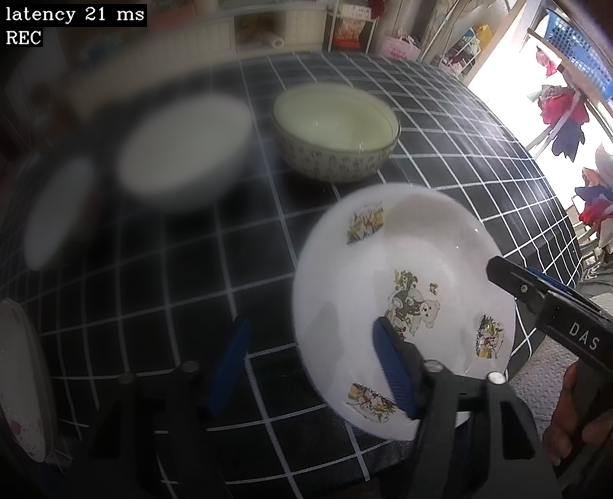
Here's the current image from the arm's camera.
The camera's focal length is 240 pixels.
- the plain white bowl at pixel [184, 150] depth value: 17.4 cm
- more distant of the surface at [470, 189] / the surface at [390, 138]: the surface at [470, 189]
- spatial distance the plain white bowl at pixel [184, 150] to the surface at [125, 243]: 9.8 cm
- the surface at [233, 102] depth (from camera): 15.4 cm
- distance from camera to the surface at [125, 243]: 16.1 cm
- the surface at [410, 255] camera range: 17.1 cm
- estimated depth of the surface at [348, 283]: 15.6 cm
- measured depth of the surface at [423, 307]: 15.8 cm
